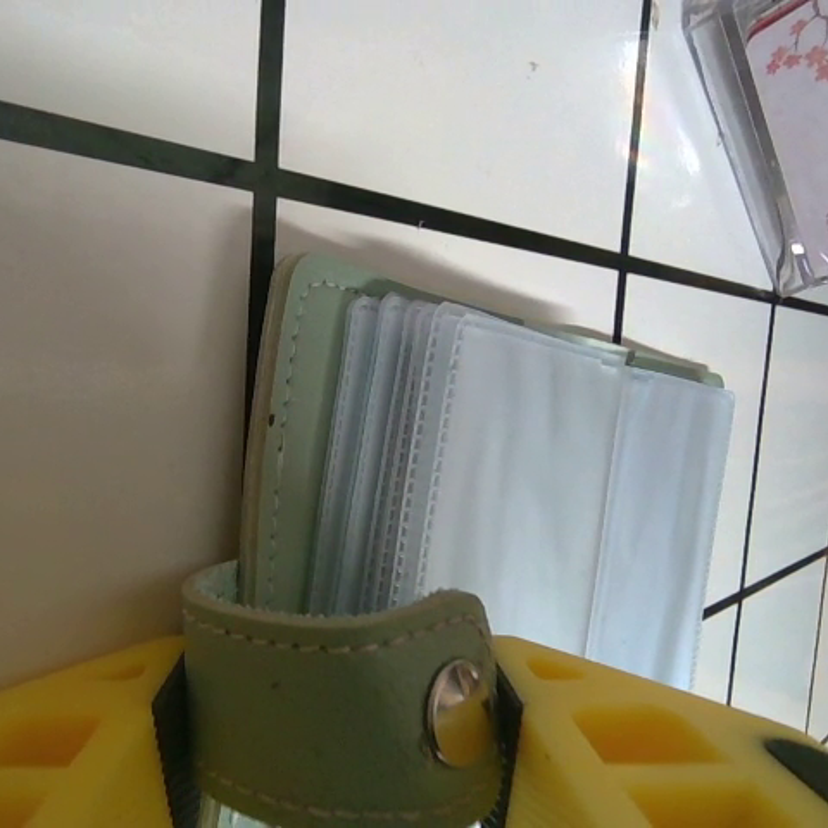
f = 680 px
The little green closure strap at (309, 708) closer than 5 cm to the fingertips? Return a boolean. true
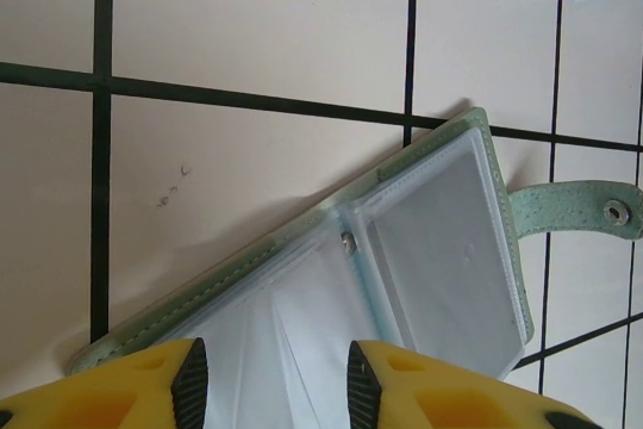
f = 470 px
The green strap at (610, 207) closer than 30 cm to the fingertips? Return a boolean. true
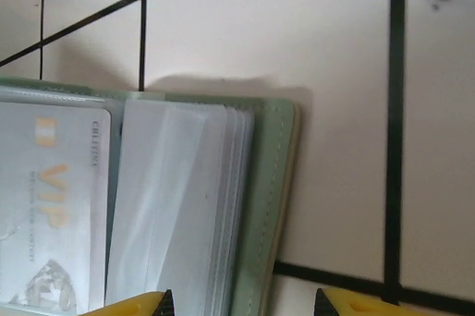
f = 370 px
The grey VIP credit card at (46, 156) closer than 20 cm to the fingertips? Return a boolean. true
